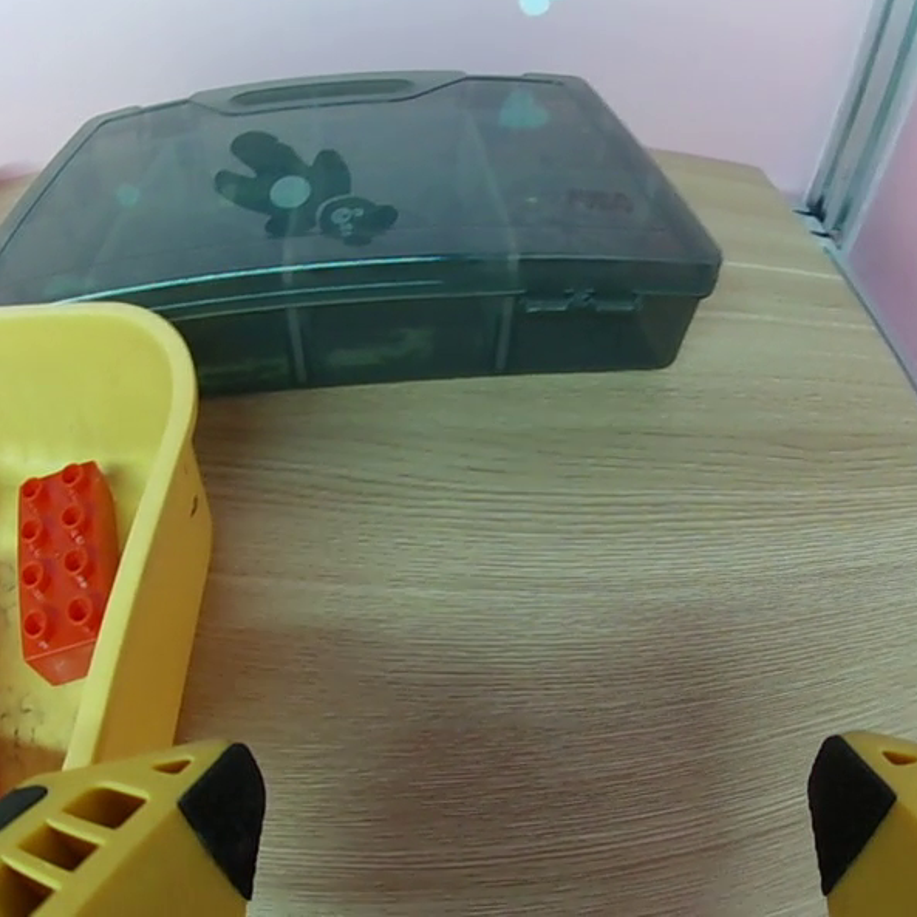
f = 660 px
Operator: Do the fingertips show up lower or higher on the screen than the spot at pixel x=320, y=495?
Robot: Lower.
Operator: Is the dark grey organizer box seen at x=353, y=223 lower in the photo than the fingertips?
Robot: Nope.
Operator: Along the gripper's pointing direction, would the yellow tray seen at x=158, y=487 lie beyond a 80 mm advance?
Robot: Nope.
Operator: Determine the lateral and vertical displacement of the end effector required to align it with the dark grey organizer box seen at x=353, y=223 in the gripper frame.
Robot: Left: 2.3 in, then up: 2.5 in.
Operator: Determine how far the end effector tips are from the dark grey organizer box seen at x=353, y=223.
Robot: Approx. 7.0 in.
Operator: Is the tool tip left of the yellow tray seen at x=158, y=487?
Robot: Nope.
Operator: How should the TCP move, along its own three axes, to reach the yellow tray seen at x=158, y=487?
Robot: Left: 3.1 in, then up: 1.0 in, then forward: 1.8 in.
